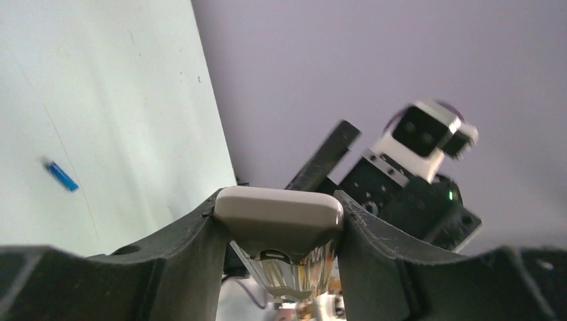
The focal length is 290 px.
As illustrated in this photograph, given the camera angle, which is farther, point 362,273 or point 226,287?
point 226,287

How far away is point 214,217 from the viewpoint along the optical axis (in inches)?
4.41

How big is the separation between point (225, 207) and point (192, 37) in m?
0.70

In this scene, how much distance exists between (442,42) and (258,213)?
724 mm

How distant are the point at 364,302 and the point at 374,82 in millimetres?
692

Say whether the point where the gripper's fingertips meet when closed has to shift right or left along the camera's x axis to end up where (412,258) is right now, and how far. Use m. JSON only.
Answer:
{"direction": "right", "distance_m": 0.031}

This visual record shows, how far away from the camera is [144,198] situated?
48.4cm

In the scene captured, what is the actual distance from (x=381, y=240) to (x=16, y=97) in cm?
42.0

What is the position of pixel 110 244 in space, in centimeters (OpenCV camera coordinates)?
(-25.2, 12.0, 41.0)

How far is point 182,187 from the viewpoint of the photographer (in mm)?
583

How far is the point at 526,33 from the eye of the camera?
2.005 ft

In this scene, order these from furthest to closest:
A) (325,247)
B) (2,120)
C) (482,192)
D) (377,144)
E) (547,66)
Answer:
(482,192) > (547,66) > (2,120) > (377,144) > (325,247)

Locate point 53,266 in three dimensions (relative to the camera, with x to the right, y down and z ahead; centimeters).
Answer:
(-3.2, 1.4, 3.9)

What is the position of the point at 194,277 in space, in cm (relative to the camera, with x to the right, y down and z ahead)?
(-2.8, 3.6, 8.9)

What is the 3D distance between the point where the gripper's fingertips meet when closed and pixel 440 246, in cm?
14.0

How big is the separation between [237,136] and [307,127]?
20.5 cm

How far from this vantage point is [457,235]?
21.3 centimetres

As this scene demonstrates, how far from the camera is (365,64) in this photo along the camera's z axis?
0.71 m

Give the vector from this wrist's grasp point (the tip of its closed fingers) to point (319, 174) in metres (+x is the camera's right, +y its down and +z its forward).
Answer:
(0.030, -0.007, 0.093)

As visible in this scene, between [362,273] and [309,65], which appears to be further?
[309,65]

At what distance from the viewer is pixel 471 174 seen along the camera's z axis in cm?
71.4

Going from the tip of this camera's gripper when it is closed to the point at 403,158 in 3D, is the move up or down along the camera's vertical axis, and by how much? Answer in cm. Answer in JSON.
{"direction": "up", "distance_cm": 2.1}

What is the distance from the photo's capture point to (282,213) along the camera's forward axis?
10.4 cm

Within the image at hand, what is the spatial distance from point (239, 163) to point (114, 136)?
42.5 centimetres

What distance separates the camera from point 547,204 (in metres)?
0.69

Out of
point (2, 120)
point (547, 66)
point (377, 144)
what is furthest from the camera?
point (547, 66)
